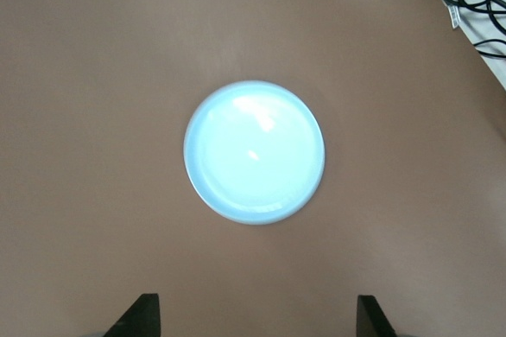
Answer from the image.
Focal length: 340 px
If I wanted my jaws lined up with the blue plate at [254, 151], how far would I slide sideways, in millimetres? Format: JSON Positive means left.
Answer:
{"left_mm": 24}
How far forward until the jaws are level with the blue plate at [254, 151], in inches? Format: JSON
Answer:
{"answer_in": 11.9}
